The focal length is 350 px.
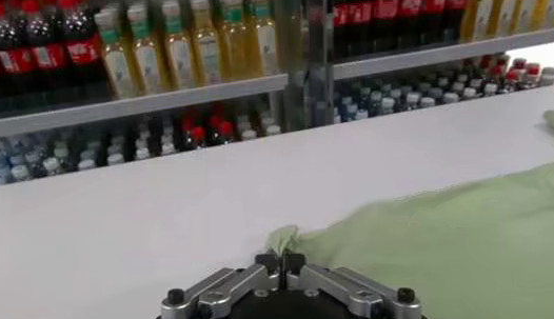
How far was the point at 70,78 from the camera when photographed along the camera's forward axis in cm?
79.1

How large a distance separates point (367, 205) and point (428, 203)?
0.046 metres

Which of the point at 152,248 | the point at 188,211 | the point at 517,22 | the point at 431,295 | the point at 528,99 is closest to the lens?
the point at 431,295

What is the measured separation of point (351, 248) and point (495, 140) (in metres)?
0.215

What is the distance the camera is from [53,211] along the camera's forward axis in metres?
0.292

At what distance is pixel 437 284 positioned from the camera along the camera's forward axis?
0.208m

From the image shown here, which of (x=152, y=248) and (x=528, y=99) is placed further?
(x=528, y=99)

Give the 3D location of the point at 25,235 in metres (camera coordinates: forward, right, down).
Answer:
(0.264, -0.202, 0.061)

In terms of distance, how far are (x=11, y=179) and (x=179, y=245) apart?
0.863m

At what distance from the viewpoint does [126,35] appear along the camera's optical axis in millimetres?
816

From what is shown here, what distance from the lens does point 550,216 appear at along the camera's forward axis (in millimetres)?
253

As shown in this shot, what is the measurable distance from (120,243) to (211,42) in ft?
2.246

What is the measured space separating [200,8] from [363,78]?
0.629 m

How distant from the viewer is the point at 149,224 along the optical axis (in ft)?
0.882

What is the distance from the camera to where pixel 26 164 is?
2.885ft

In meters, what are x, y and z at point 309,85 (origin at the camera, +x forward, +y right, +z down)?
(0.841, 0.075, -0.174)

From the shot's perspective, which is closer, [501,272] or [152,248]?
[501,272]

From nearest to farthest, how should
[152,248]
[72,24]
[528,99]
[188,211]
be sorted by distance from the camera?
1. [152,248]
2. [188,211]
3. [528,99]
4. [72,24]

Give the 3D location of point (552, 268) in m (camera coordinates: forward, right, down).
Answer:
(0.212, 0.164, 0.065)

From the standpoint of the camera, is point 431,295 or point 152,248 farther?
point 152,248

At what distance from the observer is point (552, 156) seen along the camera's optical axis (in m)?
0.321

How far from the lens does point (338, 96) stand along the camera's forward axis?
46.00 inches

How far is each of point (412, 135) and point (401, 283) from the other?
18.5 centimetres
